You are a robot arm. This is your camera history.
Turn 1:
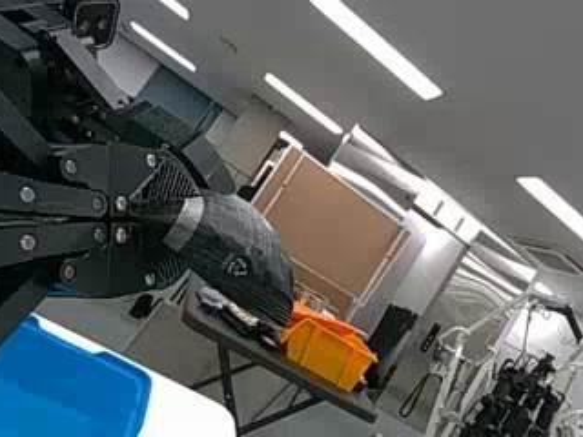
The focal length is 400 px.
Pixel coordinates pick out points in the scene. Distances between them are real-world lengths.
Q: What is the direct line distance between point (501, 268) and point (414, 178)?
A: About 168 cm
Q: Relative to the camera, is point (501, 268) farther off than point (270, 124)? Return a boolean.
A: False
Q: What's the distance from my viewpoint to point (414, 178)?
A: About 476 cm
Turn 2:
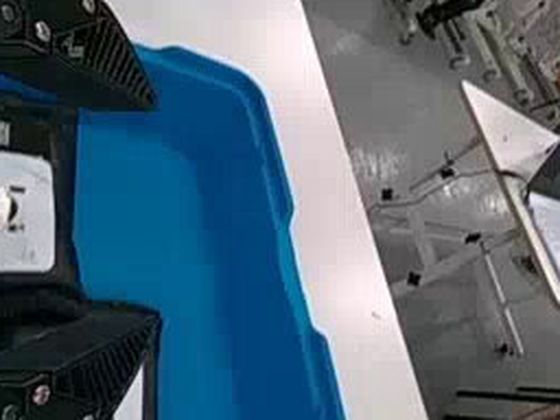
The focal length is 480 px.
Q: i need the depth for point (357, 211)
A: About 51 cm
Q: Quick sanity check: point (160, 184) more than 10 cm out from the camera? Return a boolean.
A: True
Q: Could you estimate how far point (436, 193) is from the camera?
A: About 238 cm
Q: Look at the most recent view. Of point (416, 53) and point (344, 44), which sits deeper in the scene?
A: Point (416, 53)
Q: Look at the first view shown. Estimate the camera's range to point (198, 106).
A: About 642 cm
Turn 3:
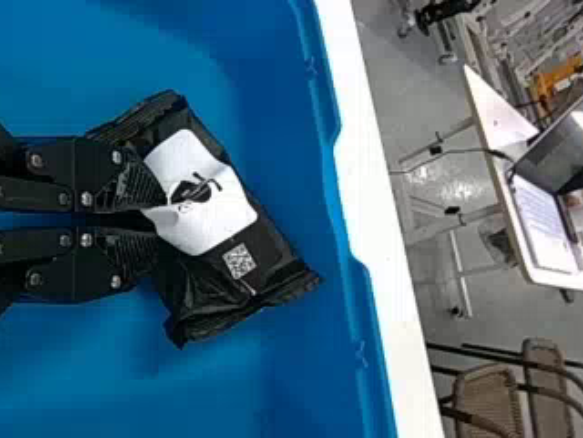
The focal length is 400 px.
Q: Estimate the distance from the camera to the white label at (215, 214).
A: About 19 cm
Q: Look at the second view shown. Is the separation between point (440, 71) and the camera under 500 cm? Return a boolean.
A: True
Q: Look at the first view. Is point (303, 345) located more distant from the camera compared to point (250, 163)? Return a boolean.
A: False
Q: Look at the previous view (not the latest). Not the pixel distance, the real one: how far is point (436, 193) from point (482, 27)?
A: About 261 cm
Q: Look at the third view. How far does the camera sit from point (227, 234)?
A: About 19 cm
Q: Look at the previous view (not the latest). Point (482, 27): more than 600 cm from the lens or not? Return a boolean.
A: False
